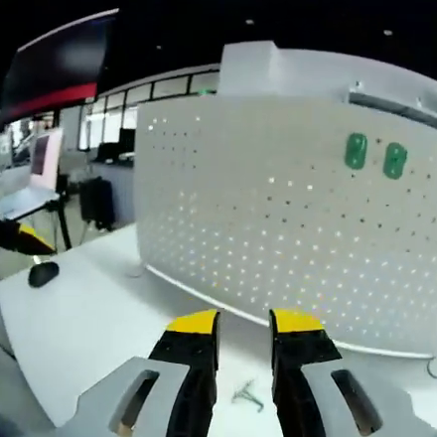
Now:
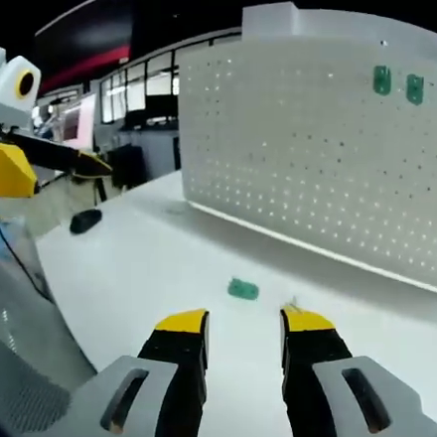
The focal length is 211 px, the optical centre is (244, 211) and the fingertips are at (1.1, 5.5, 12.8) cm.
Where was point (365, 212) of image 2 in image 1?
[333, 278]
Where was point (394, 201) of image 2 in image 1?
[366, 267]
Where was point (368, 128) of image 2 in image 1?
[338, 201]
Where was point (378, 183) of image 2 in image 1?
[348, 251]
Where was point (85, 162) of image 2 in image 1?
[25, 239]
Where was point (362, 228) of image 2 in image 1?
[328, 296]
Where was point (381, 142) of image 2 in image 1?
[350, 219]
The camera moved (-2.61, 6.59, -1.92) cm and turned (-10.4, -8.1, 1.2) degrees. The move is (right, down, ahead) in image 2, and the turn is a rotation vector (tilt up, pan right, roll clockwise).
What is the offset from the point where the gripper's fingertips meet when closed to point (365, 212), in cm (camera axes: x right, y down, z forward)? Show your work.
In image 1: (333, 278)
Lens distortion: too large to triangulate
Depth: about 29.9 cm
Right of the camera: about 19.6 cm
Down from the camera: about 0.0 cm
Offset = (right, down, depth) - fingertips = (19.6, 0.0, 29.9) - (1.1, 5.5, 12.8) = (18.5, -5.5, 17.1) cm
Is that point where the fingertips would close? no
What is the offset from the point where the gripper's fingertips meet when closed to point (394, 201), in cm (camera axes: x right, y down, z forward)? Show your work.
In image 1: (366, 267)
Lens distortion: too large to triangulate
Depth: about 26.4 cm
Right of the camera: about 23.2 cm
Down from the camera: about -1.7 cm
Offset = (right, down, depth) - fingertips = (23.2, -1.7, 26.4) - (1.1, 5.5, 12.8) = (22.1, -7.2, 13.6) cm
Is that point where the fingertips would close? no
